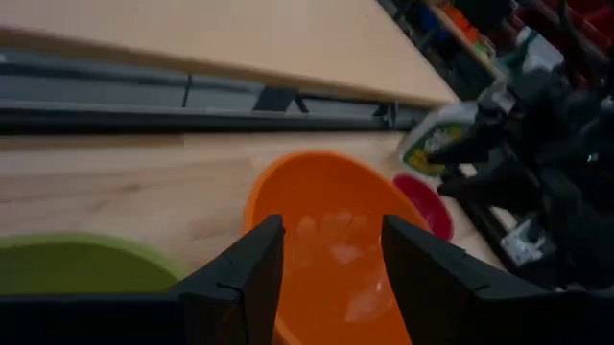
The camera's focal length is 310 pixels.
* **estimated 3D distance, pixel (x=285, y=150) to pixel (x=68, y=163) (meters):** 0.25
* **pixel (x=35, y=183) depth value (meters):** 0.26
* **depth to pixel (x=436, y=305) (meters):** 0.07
* **distance camera to pixel (x=367, y=146) (meters):** 0.58
